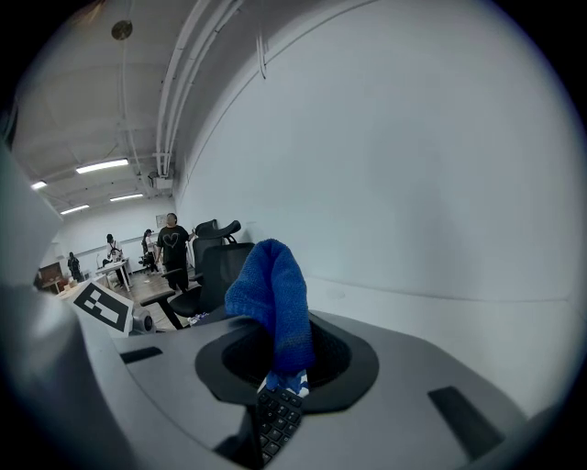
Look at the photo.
Along the viewing direction, how far away is the cloth at pixel (271, 294)?
Answer: 91 mm
Measured from the camera, is the point at (176, 182) farther than the point at (230, 188)? True or false?
Answer: true
Is it the point at (391, 150) or the point at (266, 176) that's farther from the camera?
Answer: the point at (266, 176)
Estimate the distance from the camera to the point at (229, 203).
Answer: 1076 mm
